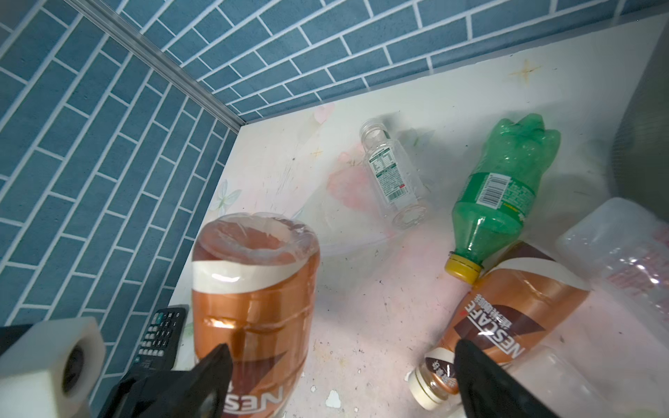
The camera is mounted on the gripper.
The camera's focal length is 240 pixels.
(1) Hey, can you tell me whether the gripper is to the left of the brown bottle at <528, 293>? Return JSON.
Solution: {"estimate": true}
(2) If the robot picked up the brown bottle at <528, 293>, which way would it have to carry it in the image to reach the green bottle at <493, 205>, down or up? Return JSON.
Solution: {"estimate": "up"}
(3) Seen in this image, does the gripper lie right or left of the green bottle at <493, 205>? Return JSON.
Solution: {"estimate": "left"}
